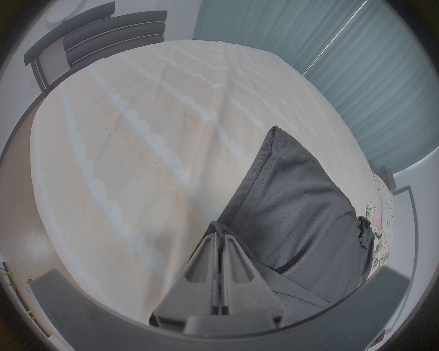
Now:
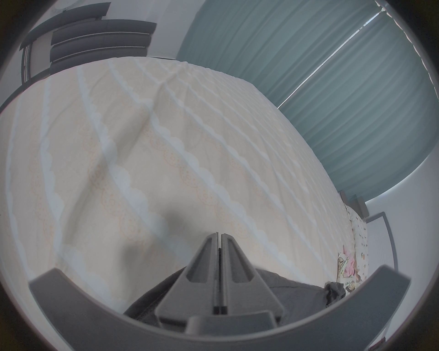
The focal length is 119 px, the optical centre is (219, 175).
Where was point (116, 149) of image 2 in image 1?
[226, 89]
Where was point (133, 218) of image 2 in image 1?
[248, 119]
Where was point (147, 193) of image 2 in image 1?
[250, 110]
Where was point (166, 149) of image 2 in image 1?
[249, 93]
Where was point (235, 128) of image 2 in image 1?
[278, 88]
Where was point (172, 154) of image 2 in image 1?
[253, 96]
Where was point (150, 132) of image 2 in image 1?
[236, 84]
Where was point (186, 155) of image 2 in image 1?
[259, 97]
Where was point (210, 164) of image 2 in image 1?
[272, 103]
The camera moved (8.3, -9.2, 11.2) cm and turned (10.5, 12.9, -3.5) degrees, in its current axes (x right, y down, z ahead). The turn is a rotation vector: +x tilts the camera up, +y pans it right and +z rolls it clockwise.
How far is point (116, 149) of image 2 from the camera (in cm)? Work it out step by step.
In image 1: (226, 89)
Lens distortion: too large to triangulate
Estimated depth ≈ 9.7 cm
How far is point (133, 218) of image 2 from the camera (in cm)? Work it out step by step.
In image 1: (248, 119)
Lens distortion: too large to triangulate
Estimated depth ≈ 8.7 cm
